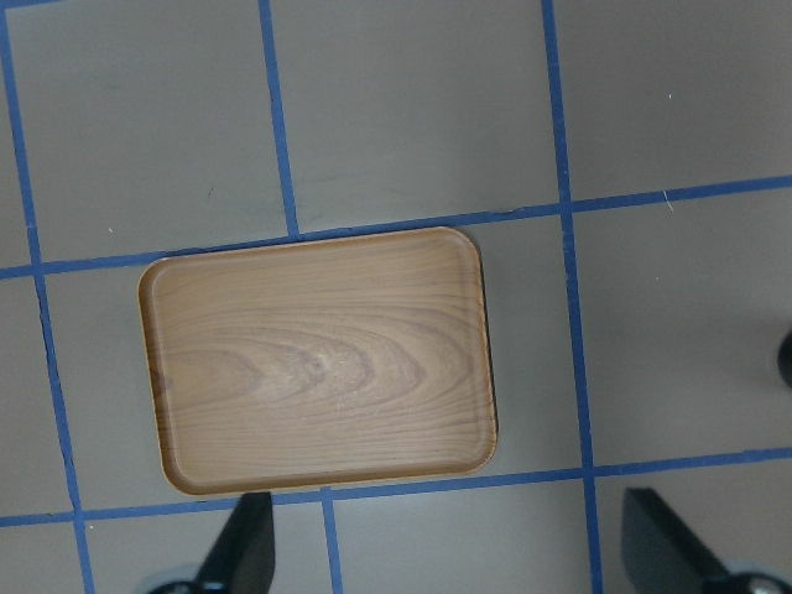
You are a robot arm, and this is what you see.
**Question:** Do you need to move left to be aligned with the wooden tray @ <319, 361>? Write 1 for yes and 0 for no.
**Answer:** 1

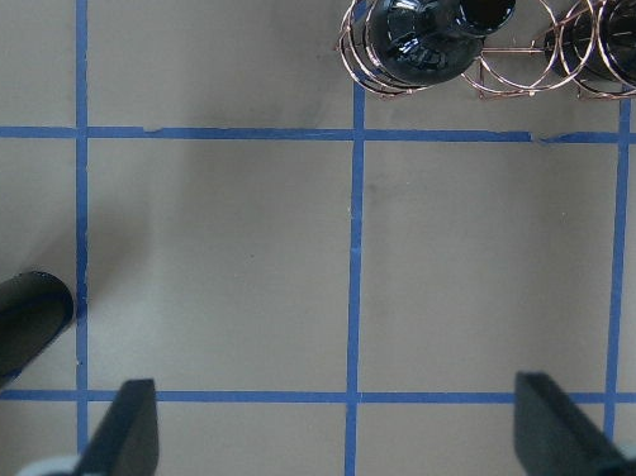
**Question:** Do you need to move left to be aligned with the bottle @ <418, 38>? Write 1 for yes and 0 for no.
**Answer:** 0

